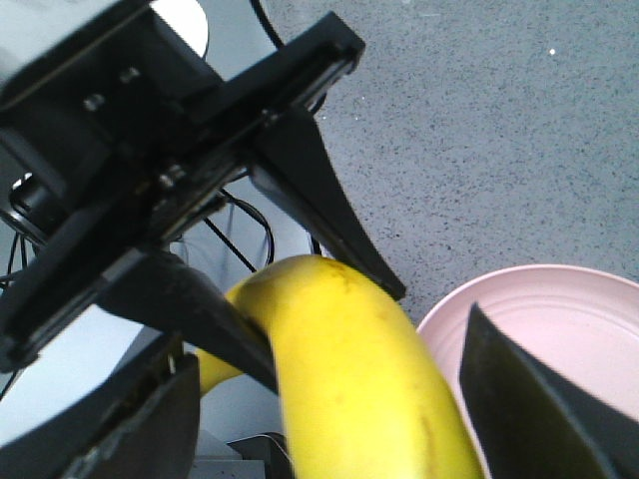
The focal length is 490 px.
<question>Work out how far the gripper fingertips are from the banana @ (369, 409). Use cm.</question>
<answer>about 2.2 centimeters</answer>
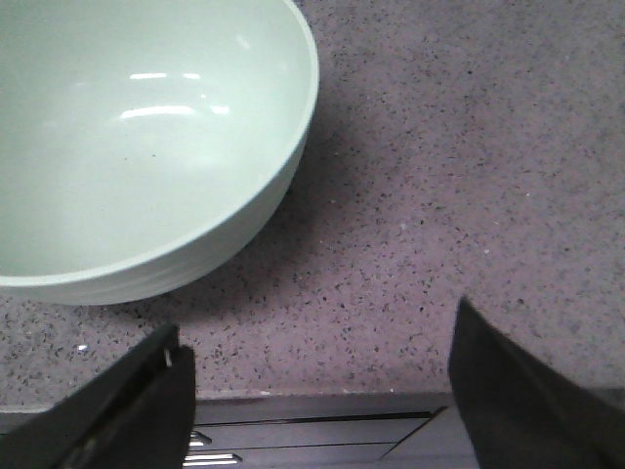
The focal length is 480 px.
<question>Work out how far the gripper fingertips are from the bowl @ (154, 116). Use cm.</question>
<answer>about 23.7 centimeters</answer>
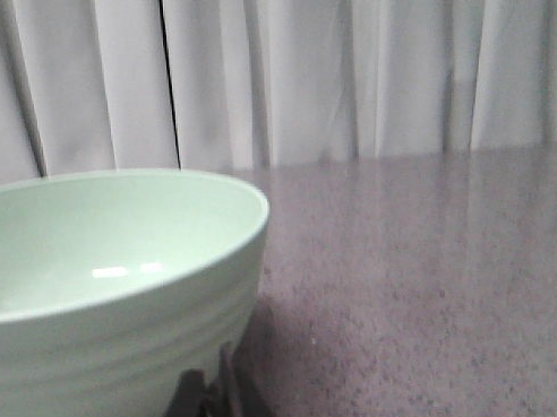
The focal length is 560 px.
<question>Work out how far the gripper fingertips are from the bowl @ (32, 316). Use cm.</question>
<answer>about 8.1 centimeters</answer>
